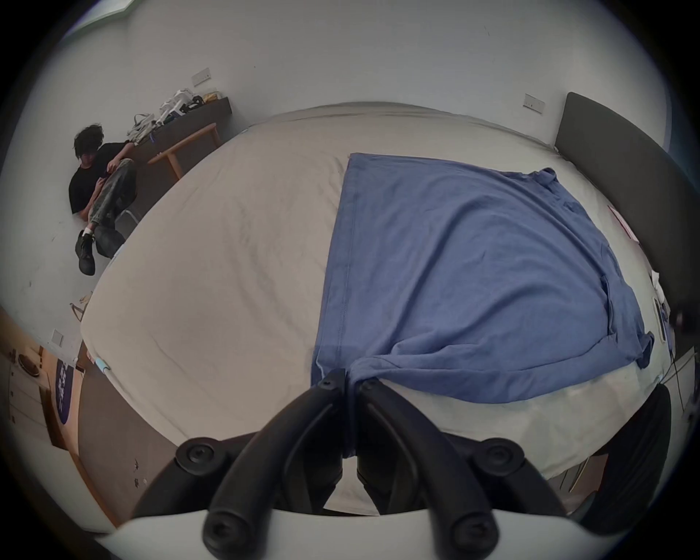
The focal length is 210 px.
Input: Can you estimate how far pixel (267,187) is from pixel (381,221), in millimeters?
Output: 258 mm
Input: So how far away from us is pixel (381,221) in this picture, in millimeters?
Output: 289 mm
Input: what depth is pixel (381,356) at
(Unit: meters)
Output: 0.174 m
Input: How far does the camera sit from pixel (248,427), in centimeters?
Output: 14.8 cm
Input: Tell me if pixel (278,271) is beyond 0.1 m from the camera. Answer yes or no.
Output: yes
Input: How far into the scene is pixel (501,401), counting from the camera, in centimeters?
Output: 14.0 cm
